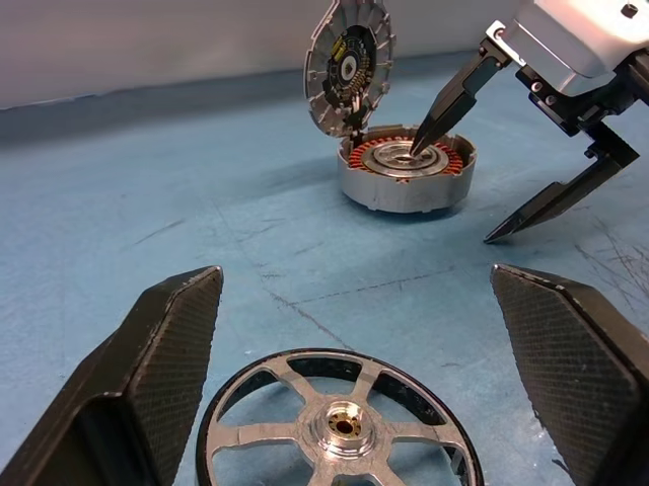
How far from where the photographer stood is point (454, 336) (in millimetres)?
185

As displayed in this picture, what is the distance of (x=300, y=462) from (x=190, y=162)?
0.272m

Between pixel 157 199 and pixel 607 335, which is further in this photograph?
pixel 157 199

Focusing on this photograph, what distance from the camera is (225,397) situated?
13.0 centimetres

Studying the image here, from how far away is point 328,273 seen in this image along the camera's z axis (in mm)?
224

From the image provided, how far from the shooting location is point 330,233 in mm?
255

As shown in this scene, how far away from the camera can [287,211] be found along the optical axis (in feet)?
0.911

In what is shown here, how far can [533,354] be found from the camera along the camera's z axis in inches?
3.39

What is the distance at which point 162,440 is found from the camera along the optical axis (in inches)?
2.70

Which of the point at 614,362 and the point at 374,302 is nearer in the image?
the point at 614,362

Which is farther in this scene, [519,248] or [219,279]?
[519,248]

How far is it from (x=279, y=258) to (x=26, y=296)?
0.138m

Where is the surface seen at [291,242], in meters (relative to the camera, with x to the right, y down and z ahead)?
(-0.021, -0.002, 0.247)

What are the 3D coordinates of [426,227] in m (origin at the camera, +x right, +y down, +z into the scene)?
(0.065, -0.012, 0.259)

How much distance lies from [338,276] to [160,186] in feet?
0.569

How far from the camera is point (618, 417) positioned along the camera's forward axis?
6.2cm

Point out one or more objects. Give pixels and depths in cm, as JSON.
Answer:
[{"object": "rotor", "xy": [340, 430], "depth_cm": 12.5}]
